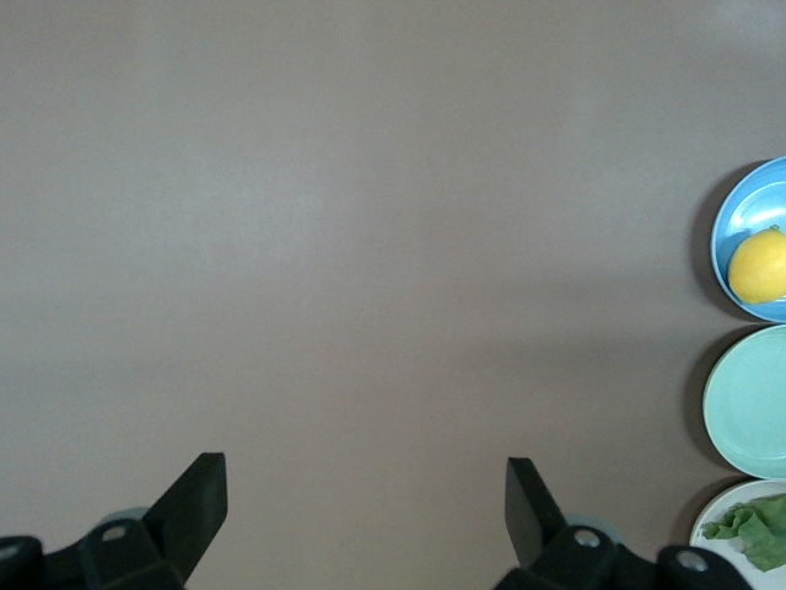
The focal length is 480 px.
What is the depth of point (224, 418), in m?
0.620
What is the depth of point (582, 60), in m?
0.556
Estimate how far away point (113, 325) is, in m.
0.608
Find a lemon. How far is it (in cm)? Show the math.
Location: (758, 266)
Edge pixels: (756, 234), (756, 304)
Size in pixels = 304 - 234 = 70 px
Physical size ≈ 8.0 cm
Distance from the camera = focal length × physical size / size in pixels = 480 × 8.0 / 70 = 54.9 cm
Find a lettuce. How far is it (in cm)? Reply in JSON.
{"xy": [755, 530], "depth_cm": 59.5}
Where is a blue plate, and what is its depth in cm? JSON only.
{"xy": [737, 209], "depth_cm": 56.6}
